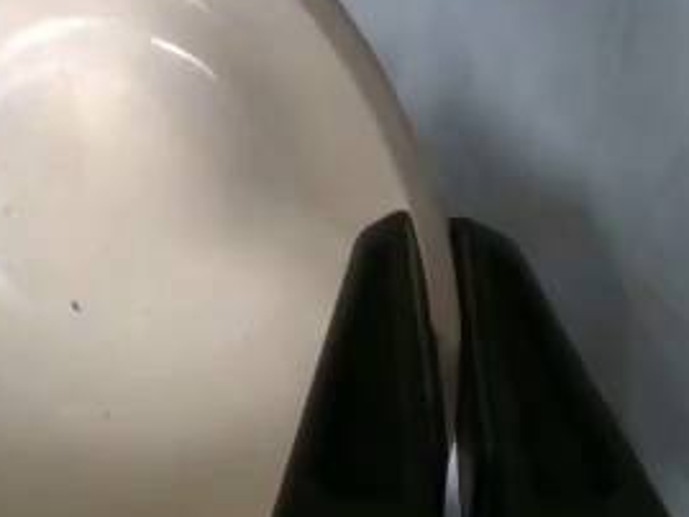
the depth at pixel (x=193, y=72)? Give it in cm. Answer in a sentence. In this image, the depth of pixel (x=193, y=72) is roughly 14.6 centimeters.
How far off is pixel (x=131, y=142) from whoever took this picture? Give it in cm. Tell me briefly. Pixel (x=131, y=142) has a depth from the camera of 15.4 centimeters.
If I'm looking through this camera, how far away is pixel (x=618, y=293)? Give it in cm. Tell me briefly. The scene depth at pixel (x=618, y=293) is 62.8 centimeters.
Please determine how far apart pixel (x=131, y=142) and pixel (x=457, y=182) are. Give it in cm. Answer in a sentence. The vector from pixel (x=131, y=142) to pixel (x=457, y=182) has a length of 52.8 centimeters.
